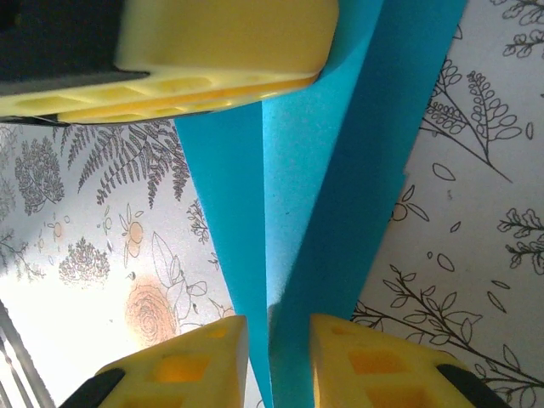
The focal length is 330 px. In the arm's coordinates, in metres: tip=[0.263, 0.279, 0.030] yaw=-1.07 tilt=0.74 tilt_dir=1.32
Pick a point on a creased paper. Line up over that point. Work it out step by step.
Creased paper: at (340, 153)
Spot straight below the gripper: (278, 330)
Gap right in the image: about 0.022 m
Gap up in the image: about 0.047 m
Image right, in the arm's axes = (cos(yaw), sin(yaw)) = (cos(-1.07), sin(-1.07)) = (0.480, -0.877)
Image up, in the arm's axes = (-sin(yaw), cos(yaw)) = (0.877, 0.480)
Move = gap right * image right + gap up * image up = 0.022 * (0.480, -0.877) + 0.047 * (0.877, 0.480) = (0.052, 0.003) m
Target = tip + move = (0.263, 0.279) + (0.052, 0.003) = (0.315, 0.282) m
Length of the move = sqrt(0.052^2 + 0.003^2) = 0.052 m
Lined up to begin with (within 0.02 m)? 0.052 >= 0.02, so no
